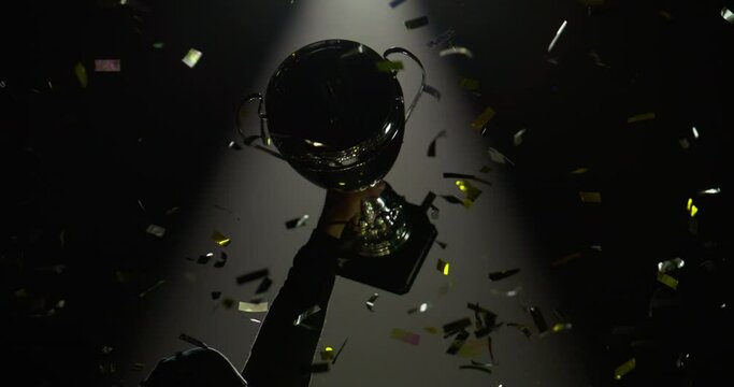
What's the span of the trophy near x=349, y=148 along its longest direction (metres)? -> 0.4
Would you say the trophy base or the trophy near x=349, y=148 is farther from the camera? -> trophy base
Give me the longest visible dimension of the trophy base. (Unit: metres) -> 0.2
